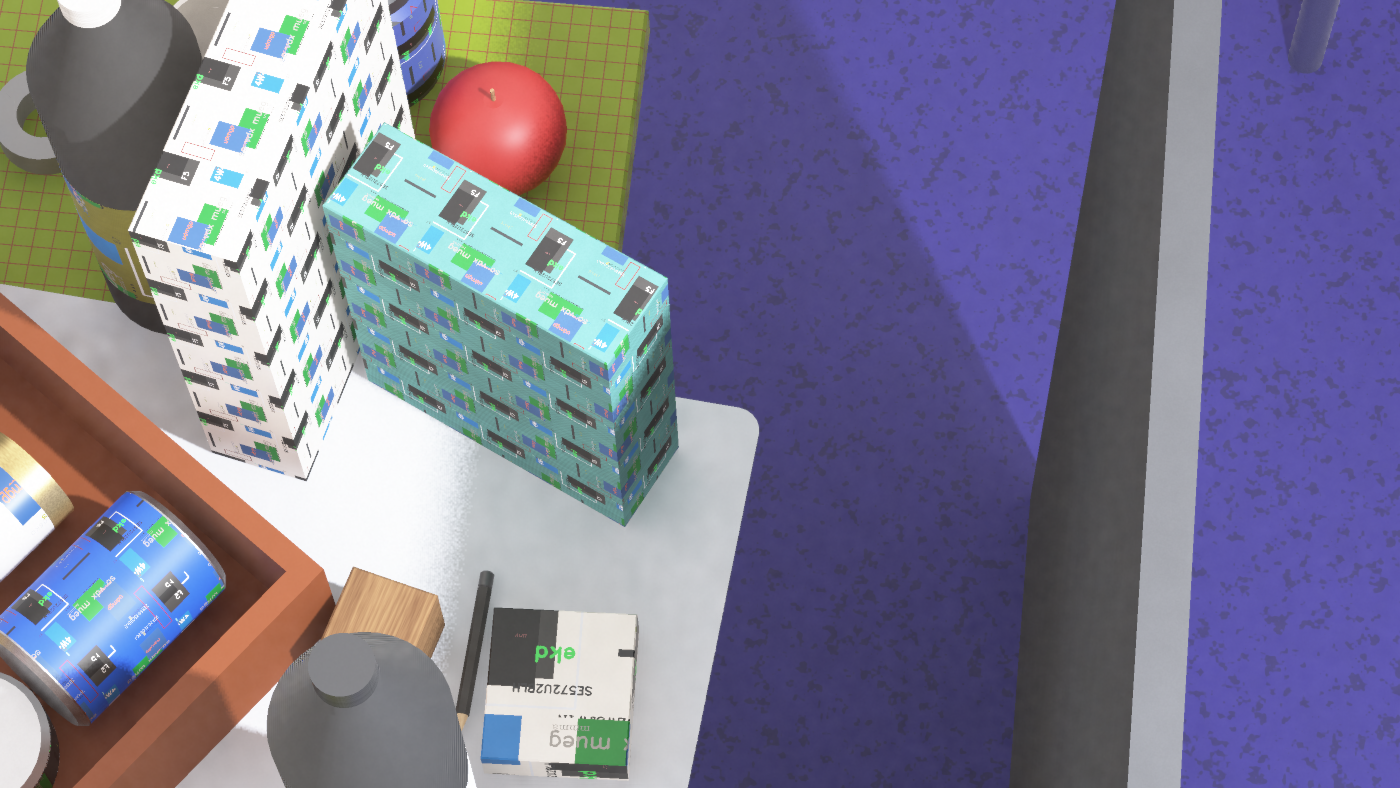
Seen from the camera, the spot at pixel <13, 140> lies at a depth of 2.0 m.
From the lens, the box at <507, 322> is about 1.8 m away.
Given the bottle at <366, 718> and the pencil at <474, 646>, the farther one from the lens is the pencil.
Of the spot at pixel <712, 732> and the spot at pixel <227, 623>, the one sitting further away is the spot at pixel <712, 732>.
The camera is separated from the spot at pixel <1037, 58> by 2.9 m.
The spot at pixel <175, 300> sits 1.8 m from the camera.
The estimated depth of the spot at pixel <333, 332> from the camera is 1.9 m.
